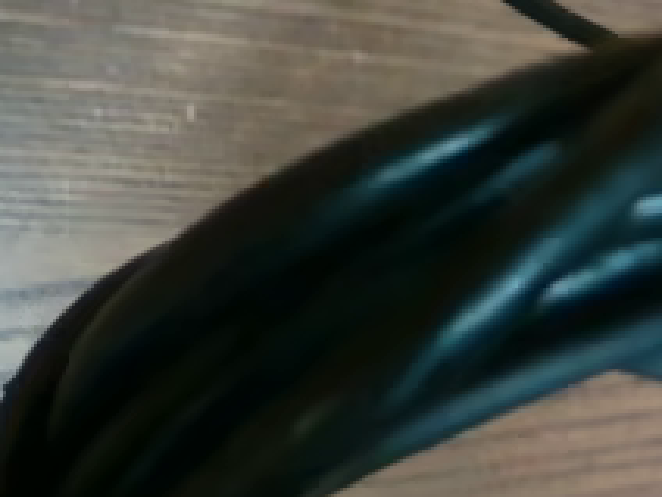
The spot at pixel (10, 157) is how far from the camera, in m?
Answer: The depth is 0.215m.
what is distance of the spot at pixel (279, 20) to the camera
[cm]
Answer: About 23.3cm from the camera.
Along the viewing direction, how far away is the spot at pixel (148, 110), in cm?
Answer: It's about 22.6cm away.
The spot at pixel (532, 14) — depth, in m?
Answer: I'd say 0.261m.
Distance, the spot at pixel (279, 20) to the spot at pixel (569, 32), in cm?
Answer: About 7.7cm apart.
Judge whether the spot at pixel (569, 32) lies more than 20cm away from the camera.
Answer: Yes
